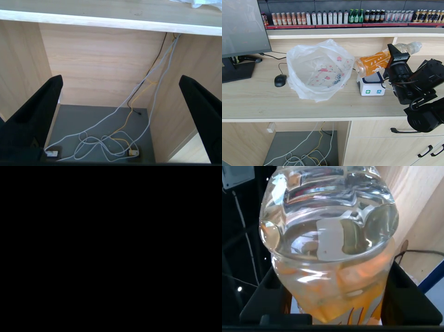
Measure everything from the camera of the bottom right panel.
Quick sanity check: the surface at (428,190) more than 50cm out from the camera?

no

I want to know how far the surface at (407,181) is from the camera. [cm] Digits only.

39.8

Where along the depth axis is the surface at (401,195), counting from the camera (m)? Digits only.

0.421

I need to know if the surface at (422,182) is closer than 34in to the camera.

yes

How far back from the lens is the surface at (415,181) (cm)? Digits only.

39.5

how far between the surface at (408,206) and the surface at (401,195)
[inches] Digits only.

1.5

